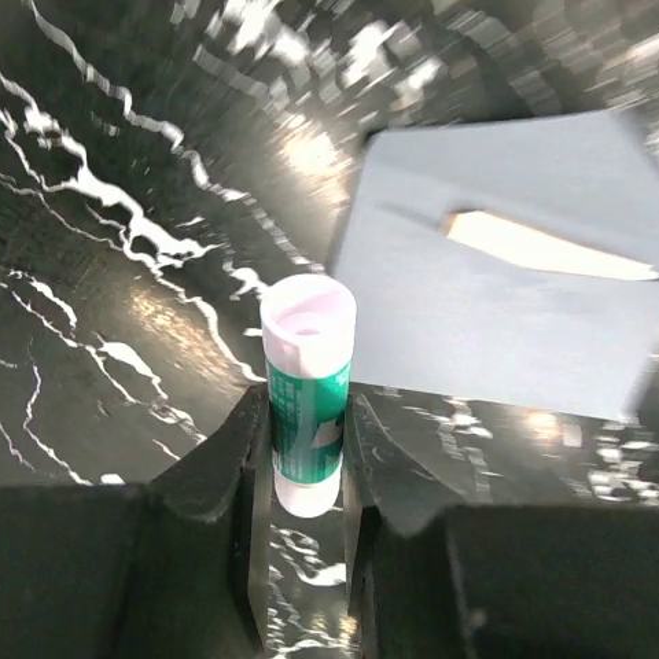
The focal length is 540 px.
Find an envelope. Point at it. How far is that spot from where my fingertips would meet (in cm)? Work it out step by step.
Where the fingertips would meet: pixel (312, 404), depth ≈ 14.9 cm
Envelope: pixel (516, 257), depth ≈ 28.5 cm
Ahead = object depth − fingertip depth = 28.5 − 14.9 = 13.6 cm
Right of the fingertips ≈ 10.7 cm
Down from the fingertips ≈ -6.0 cm
Straight-line distance = √(ahead² + right² + down²) = √(13.6² + 10.7² + (-6.0)²) = 18.3 cm
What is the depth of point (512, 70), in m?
0.258
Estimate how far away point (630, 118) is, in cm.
28.1
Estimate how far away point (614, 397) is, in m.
0.339
